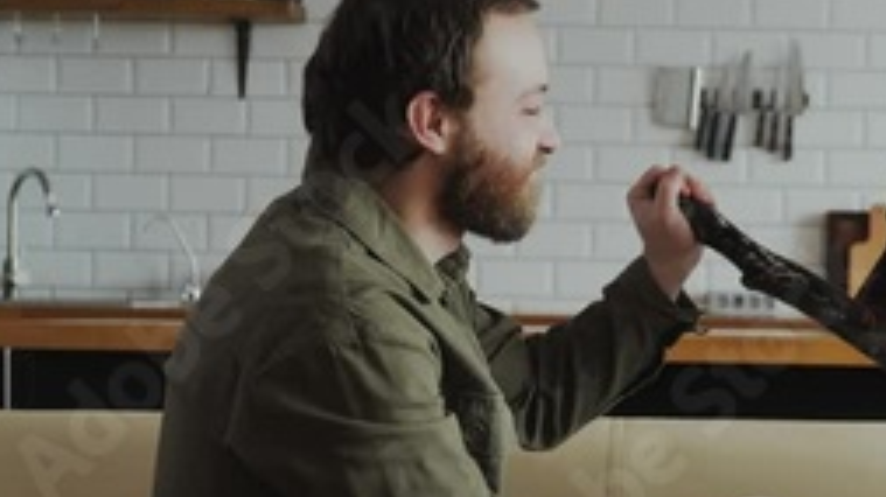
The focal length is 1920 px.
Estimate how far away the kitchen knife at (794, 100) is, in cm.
614.5
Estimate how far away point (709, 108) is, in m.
6.152
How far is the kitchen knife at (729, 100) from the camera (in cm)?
614.5
